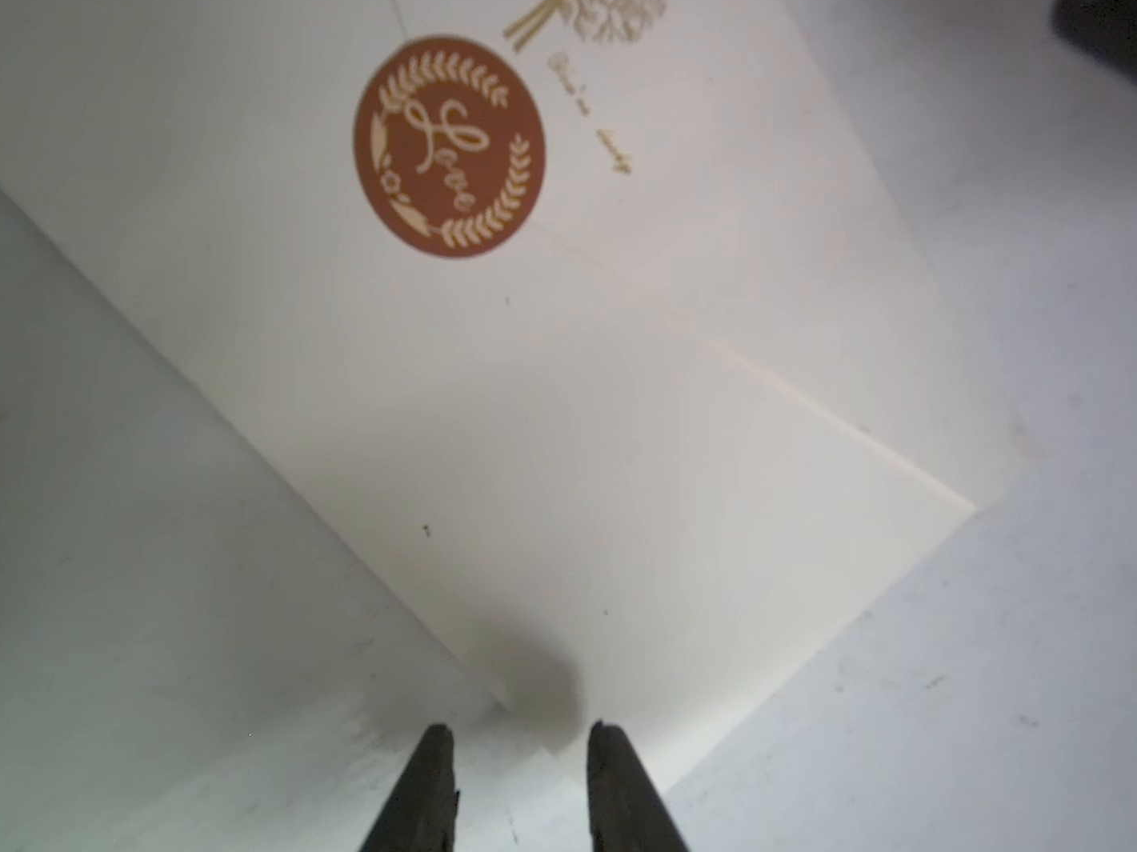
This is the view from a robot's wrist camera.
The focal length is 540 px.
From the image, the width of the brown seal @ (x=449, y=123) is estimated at 3.0 cm.
